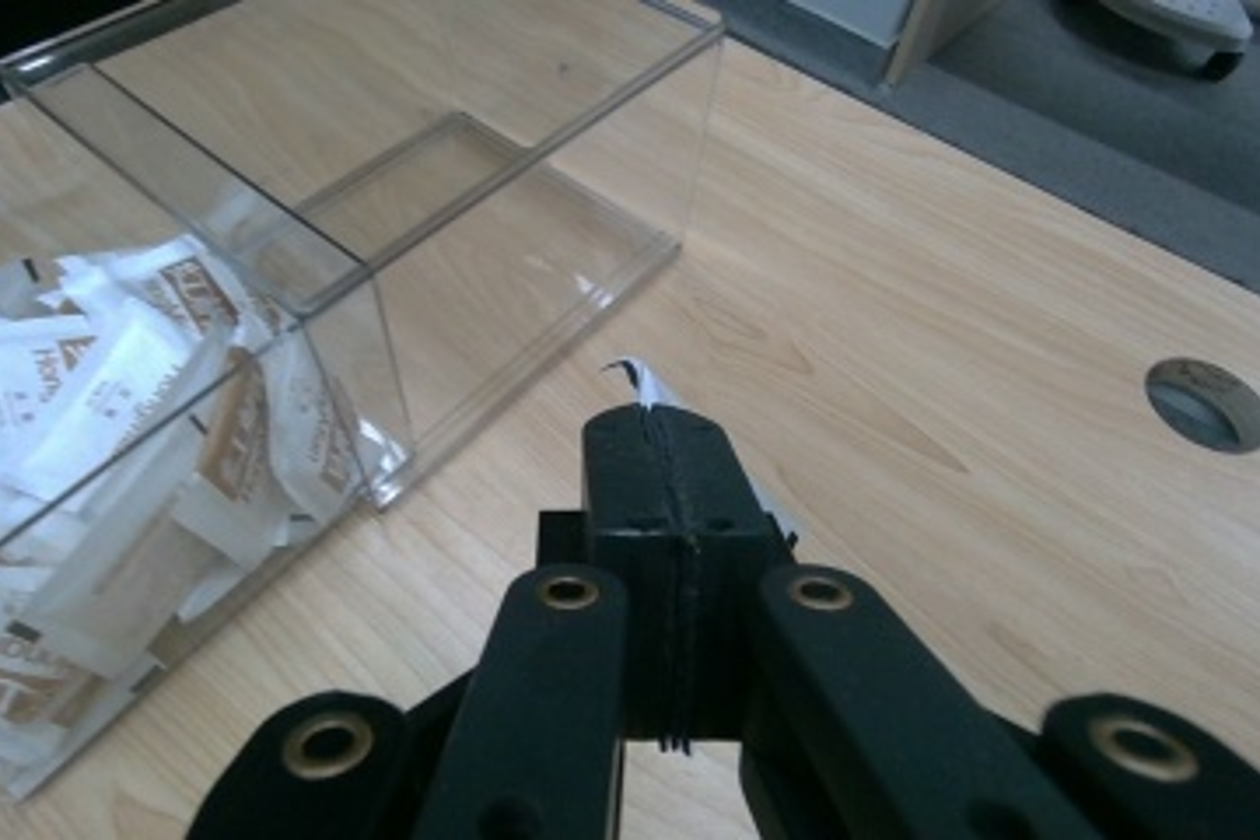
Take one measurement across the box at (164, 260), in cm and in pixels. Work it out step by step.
Physical size: about 17.7 cm
Edge pixels: (5, 62), (358, 501)
Size in the image = sqrt((358 - 5)^2 + (501 - 62)^2) = 563 px
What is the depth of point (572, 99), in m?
0.346
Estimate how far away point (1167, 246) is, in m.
1.257
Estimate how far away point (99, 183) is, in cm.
37.1
